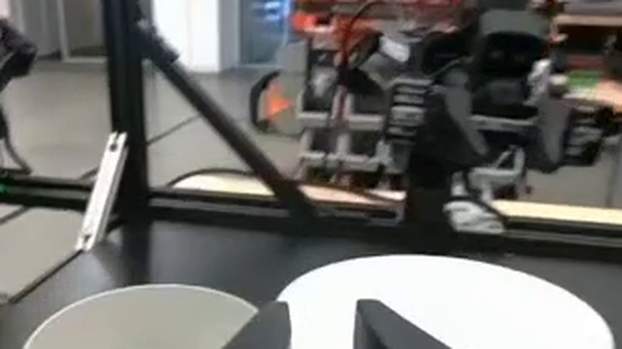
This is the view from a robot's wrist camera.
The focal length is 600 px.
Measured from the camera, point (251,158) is 711 mm away.
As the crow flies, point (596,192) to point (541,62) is 2549 mm.
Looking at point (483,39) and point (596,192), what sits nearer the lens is point (483,39).
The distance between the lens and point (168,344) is 433 mm.
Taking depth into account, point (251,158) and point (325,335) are 446 mm apart.
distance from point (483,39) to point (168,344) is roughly 351 mm
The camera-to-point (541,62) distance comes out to 523 mm.
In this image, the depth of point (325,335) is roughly 282 mm.
